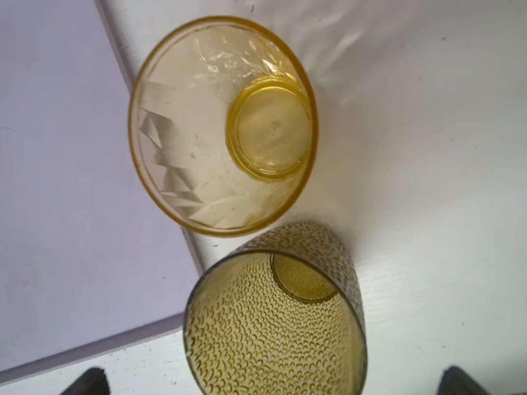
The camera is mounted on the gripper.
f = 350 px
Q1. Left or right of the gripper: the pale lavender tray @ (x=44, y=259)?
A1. left

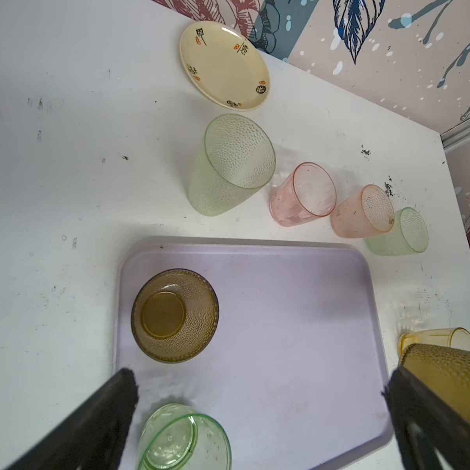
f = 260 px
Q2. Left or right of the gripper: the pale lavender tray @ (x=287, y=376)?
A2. right

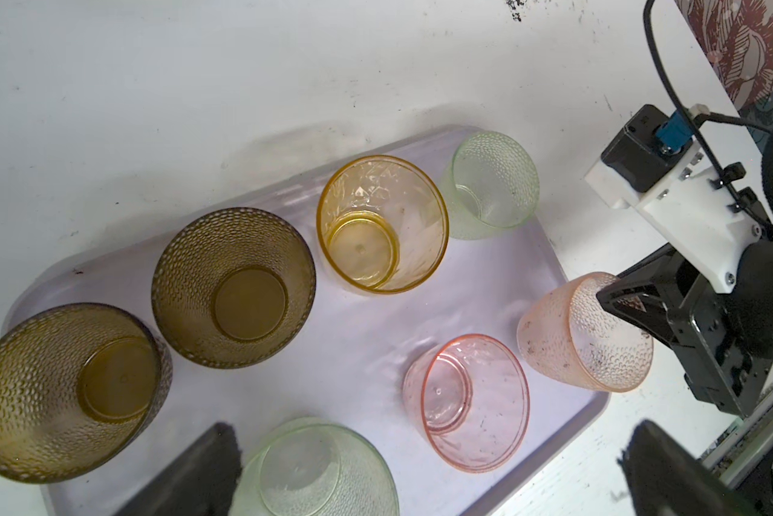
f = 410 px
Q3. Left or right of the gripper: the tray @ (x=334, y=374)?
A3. left

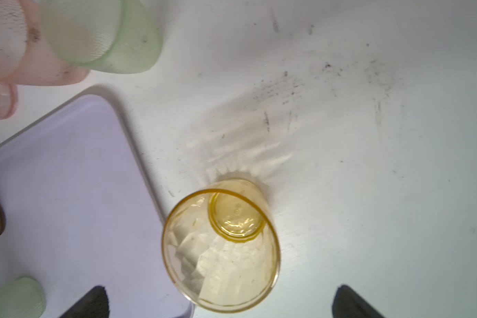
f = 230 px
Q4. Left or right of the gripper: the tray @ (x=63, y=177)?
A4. left

